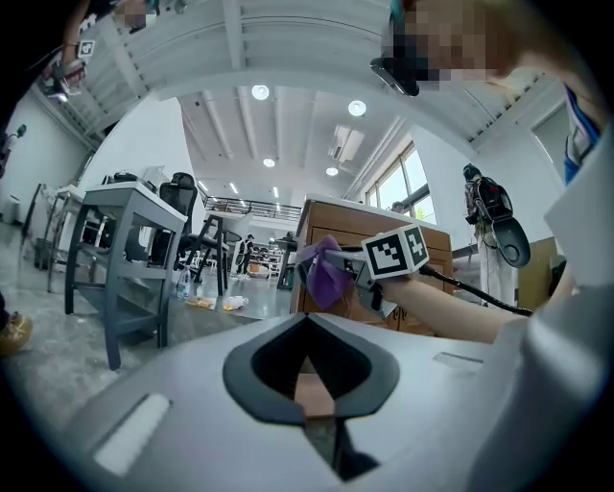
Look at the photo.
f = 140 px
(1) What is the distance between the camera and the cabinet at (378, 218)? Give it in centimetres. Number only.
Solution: 41.3
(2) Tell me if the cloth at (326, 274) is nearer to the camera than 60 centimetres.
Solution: yes
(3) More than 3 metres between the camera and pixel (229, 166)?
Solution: yes
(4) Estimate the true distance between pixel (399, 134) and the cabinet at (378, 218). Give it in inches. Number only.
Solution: 217.2
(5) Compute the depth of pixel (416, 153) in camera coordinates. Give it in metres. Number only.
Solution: 3.470
